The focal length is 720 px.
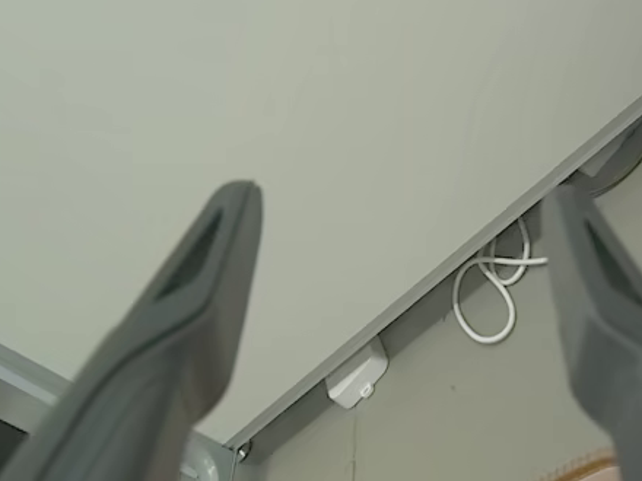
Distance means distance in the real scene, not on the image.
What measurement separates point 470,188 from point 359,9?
0.843 feet

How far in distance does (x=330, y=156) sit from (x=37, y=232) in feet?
1.180

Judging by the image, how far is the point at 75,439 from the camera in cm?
7.1

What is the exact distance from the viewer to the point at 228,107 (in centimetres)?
78.1

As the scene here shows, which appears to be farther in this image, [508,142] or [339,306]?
[339,306]

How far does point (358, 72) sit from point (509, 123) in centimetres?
18.3

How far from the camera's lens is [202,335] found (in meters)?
0.085

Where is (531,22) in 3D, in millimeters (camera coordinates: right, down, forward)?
(220, -228, 713)

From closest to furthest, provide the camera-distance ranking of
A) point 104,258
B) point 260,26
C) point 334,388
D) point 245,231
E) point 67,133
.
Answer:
point 245,231
point 260,26
point 67,133
point 104,258
point 334,388

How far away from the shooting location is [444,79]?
755 mm

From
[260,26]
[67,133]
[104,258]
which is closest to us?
[260,26]

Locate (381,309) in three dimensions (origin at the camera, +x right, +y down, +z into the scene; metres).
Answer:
(0.080, 0.091, 0.952)

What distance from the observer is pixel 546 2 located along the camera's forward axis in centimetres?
69.9

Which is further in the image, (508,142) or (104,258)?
(104,258)

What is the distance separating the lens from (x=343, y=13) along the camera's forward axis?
71.4 centimetres

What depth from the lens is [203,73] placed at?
2.490ft

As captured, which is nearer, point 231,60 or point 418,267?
point 231,60

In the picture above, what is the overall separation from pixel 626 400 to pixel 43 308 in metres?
0.961

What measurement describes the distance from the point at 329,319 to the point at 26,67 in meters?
0.470

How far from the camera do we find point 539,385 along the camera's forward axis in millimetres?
773

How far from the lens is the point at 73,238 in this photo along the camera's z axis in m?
0.890

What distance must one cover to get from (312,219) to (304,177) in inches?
2.38

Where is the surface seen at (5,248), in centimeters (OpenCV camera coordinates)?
(-37.3, 0.8, 90.1)
